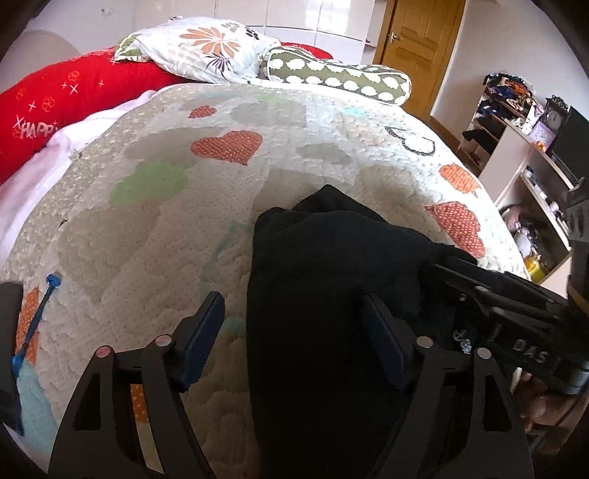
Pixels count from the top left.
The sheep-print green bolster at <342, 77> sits 18.3 inches from the camera.
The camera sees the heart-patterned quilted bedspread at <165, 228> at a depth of 6.7 inches.
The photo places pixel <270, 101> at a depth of 13.7 inches.
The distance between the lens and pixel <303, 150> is 10.6 inches.
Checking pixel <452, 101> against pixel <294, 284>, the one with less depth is pixel <294, 284>.
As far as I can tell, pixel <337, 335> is 4.5 inches from the camera.
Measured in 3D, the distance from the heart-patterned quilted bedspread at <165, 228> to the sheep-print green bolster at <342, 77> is 22.2 inches.
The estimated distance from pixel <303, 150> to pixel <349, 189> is 3.4 inches.
